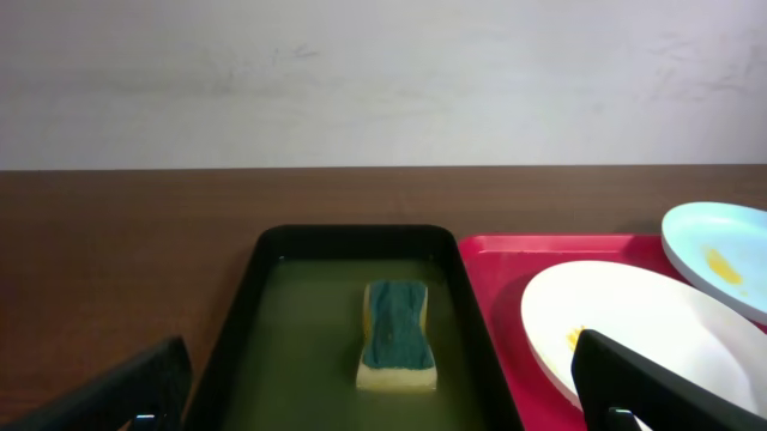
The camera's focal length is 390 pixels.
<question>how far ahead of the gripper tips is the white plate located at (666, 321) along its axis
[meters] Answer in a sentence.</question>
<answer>I'd say 0.190 metres.</answer>
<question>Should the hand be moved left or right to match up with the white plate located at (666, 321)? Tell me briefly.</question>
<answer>Right, that's it.</answer>
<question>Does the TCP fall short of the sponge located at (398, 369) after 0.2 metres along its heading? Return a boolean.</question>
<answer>false</answer>
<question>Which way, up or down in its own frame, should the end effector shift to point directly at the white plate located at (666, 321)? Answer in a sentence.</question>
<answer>Go down.</answer>
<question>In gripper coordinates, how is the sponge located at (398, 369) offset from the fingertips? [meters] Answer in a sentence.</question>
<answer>The gripper should go 0.010 metres right, 0.136 metres down and 0.119 metres forward.</answer>
